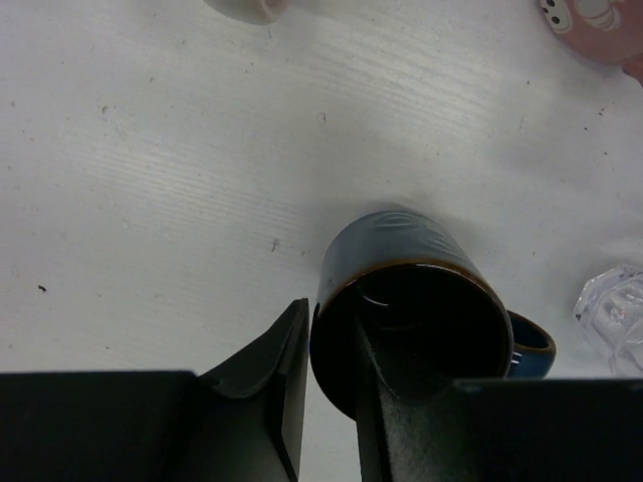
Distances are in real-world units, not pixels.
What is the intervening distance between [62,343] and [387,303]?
0.615 ft

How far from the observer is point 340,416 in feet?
0.77

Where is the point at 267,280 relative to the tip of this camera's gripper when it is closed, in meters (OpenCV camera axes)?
(-0.031, -0.001, 0.056)

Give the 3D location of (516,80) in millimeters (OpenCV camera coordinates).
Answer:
(80, -71, 168)

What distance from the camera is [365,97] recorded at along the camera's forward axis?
173mm

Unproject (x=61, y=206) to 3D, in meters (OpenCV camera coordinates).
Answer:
(-0.135, -0.021, 0.196)

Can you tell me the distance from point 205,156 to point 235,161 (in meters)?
0.01

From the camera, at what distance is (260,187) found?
18.9 centimetres

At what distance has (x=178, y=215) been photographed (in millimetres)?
195

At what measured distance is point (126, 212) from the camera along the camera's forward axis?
0.643 feet

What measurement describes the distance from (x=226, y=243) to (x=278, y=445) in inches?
4.99

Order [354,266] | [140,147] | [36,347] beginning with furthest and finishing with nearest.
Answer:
1. [36,347]
2. [140,147]
3. [354,266]

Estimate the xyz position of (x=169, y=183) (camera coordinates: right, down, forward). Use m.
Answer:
(-0.077, -0.031, 0.190)

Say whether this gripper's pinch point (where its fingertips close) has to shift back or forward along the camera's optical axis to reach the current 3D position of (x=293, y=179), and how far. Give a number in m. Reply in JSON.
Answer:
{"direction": "forward", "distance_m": 0.037}

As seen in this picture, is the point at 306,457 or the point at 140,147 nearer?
the point at 140,147

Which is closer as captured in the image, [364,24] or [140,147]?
[364,24]

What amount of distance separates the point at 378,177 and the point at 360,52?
54 millimetres

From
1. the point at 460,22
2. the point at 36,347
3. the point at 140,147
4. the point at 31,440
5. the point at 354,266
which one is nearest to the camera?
the point at 31,440

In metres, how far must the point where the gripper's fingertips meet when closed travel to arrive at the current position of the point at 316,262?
0.05

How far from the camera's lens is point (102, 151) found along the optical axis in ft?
0.61

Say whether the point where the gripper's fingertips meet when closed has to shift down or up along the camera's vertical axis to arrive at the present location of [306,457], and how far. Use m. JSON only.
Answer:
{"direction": "down", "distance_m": 0.113}

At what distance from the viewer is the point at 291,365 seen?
10.1 centimetres

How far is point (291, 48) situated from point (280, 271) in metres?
0.10

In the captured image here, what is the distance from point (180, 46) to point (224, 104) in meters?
0.03

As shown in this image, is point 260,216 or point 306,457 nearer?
point 260,216

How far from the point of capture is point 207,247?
200 mm

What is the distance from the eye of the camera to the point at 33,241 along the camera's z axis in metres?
0.20
